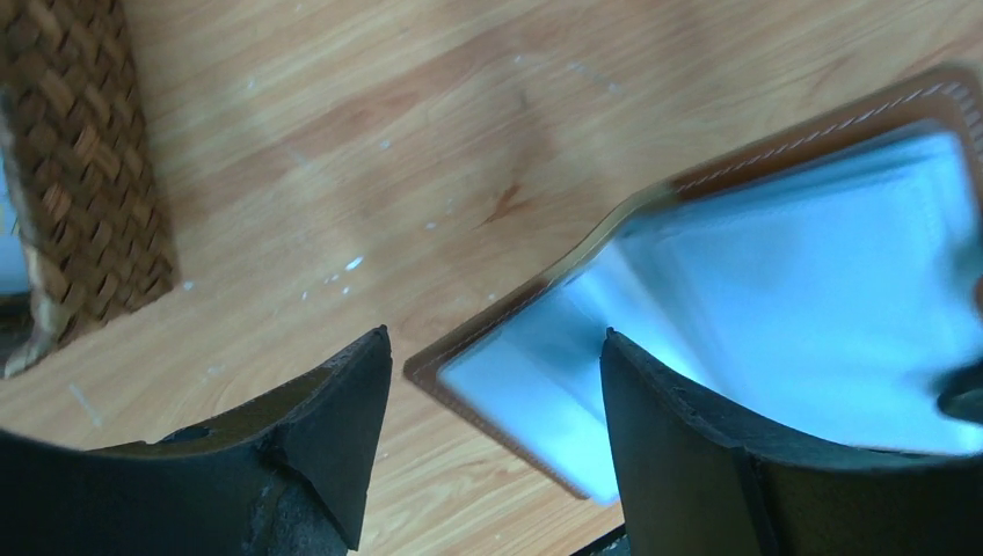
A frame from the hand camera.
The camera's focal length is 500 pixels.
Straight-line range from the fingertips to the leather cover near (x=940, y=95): 113 millimeters.
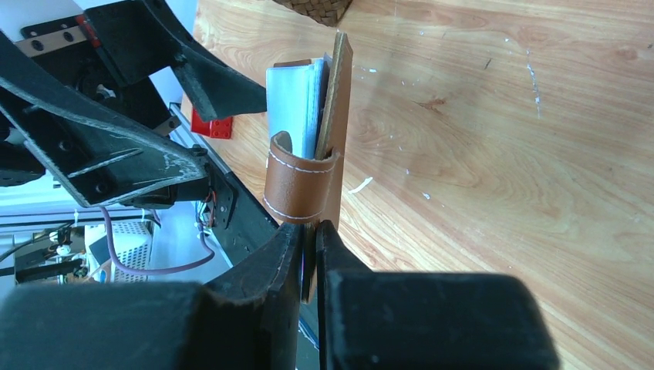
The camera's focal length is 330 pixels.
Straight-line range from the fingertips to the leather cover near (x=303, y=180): 44 millimeters.
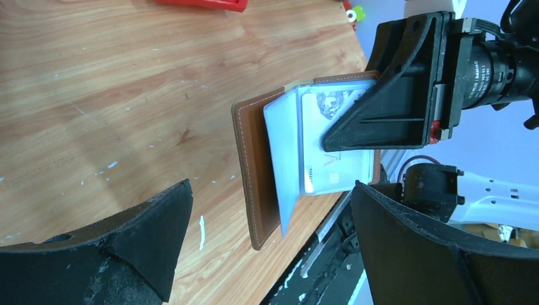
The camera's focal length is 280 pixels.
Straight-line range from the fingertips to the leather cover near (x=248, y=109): 46 millimeters.
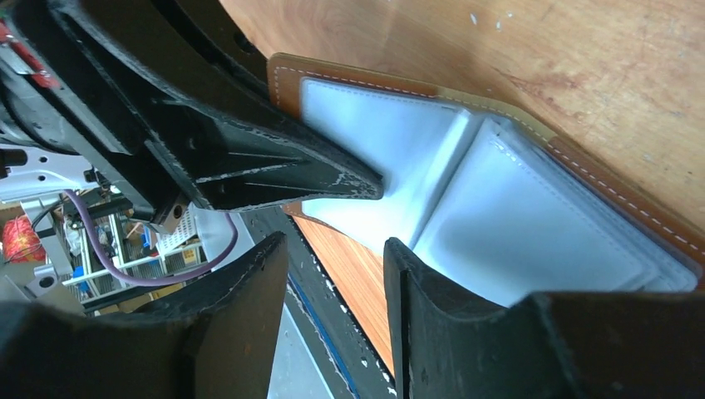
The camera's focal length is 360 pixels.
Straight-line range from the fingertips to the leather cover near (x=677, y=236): 108 millimeters.
